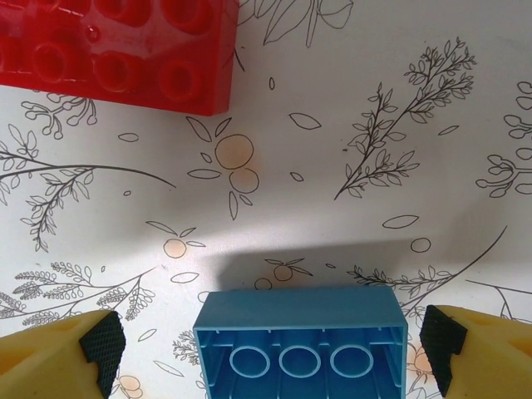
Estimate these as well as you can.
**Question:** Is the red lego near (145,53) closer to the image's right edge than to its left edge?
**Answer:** no

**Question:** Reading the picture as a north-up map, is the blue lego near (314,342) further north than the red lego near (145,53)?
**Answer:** no

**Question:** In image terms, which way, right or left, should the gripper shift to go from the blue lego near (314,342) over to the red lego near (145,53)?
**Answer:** left

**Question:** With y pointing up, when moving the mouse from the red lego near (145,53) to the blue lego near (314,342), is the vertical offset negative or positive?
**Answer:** negative

